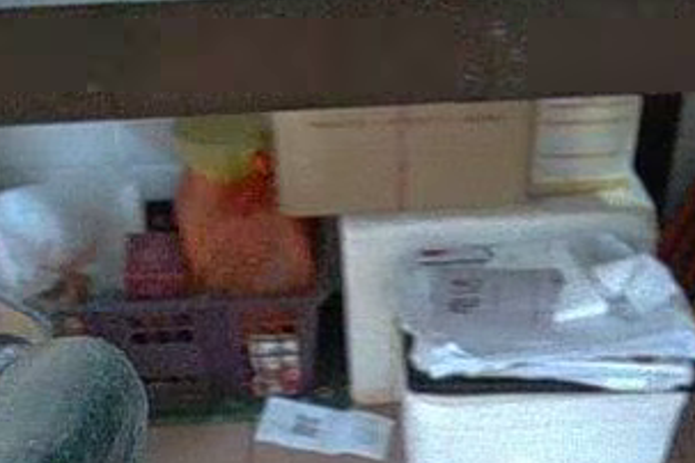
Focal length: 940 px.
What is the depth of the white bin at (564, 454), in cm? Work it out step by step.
True size ≈ 29.5 cm
Edges: (406, 453), (665, 455)
Size in pixels = √((665 - 406)² + (455 - 453)²) = 259 px
Distance from the camera = focal length × true size / size in pixels = 940 × 29.5 / 259 = 107.1 cm
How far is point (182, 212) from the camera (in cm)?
116.5
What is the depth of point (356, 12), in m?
0.539
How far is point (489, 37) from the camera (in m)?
0.557
